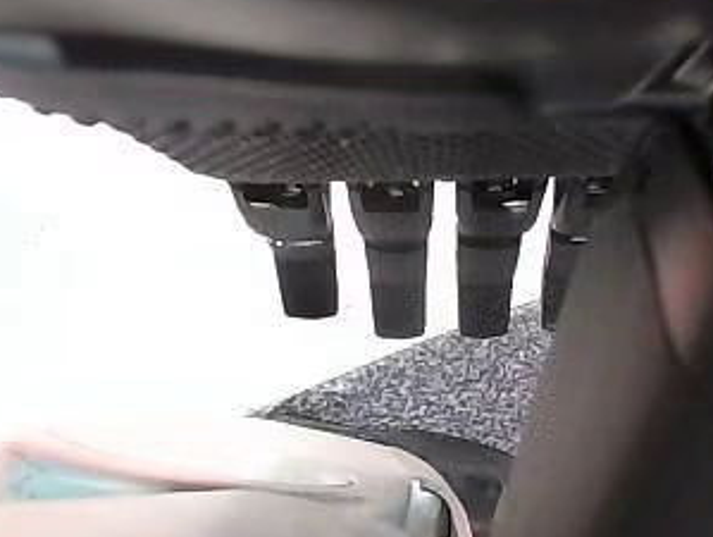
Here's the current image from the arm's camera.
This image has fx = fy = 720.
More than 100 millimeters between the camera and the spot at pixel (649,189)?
no

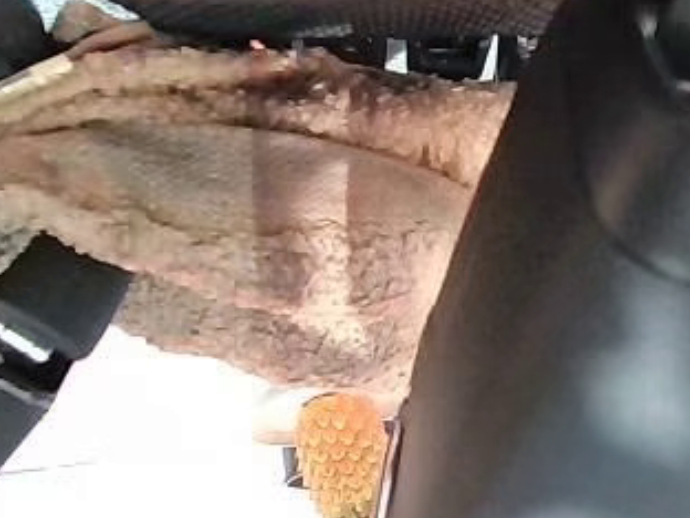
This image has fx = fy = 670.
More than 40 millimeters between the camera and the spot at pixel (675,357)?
yes

